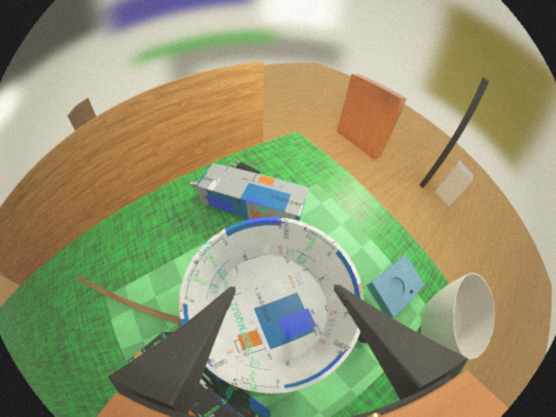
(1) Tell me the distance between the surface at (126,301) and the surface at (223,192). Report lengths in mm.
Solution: 243
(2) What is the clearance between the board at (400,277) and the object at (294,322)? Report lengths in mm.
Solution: 64
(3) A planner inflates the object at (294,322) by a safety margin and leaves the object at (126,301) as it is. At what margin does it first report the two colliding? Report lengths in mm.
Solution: 21
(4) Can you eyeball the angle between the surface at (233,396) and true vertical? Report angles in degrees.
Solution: 0
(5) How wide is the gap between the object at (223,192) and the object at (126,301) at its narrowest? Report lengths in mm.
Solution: 181
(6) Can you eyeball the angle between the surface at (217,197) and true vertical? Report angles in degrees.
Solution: 0
